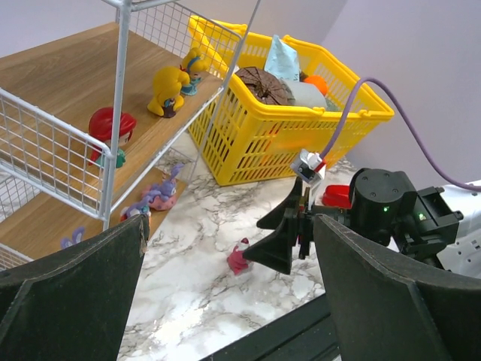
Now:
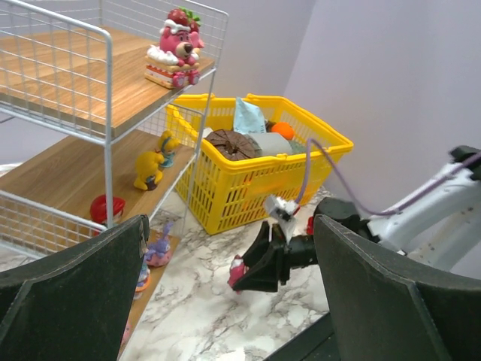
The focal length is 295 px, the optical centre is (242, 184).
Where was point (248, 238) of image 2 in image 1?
[259, 196]
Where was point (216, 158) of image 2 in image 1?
[246, 97]
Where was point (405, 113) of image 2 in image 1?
[459, 88]
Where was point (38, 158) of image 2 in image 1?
[31, 52]
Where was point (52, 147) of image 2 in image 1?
[51, 44]
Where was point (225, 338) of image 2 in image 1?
[223, 299]
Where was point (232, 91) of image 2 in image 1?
[266, 31]
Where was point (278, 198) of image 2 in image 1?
[313, 156]
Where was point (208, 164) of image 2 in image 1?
[233, 104]
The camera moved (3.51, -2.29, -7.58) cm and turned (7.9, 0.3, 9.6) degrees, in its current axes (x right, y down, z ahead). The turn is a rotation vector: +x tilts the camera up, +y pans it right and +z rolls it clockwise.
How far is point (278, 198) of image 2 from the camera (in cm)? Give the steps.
In image 1: (313, 156)
Lens distortion: small
With the camera's turn undone = (313, 156) rotated by (-7.9, -0.3, -9.6) degrees = (309, 185)
Parallax in x = 309 − 278 = 31 px
Pixels from centre = 309 − 242 = 67 px
Depth = (focal length × move right − pixels from centre × move ahead) / parallax = (295 × 3.51 − 67 × (-7.58)) / 31 = (1035.45 − (-507.86)) / 31 = 1543.31 / 31 = 49.8 cm
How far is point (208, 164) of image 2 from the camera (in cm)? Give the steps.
In image 1: (233, 104)
Lens distortion: small
With the camera's turn undone = (233, 104) rotated by (-7.9, -0.3, -9.6) degrees = (222, 149)
Parallax in y = 149 − 164 = -15 px
Pixels from centre = 149 − 184 = -35 px
Depth = (focal length × move down − pixels from centre × move ahead) / parallax = (295 × (-2.29) − (-35) × (-7.58)) / (-15) = (-675.55 − 265.3) / (-15) = -940.85 / (-15) = 62.7 cm
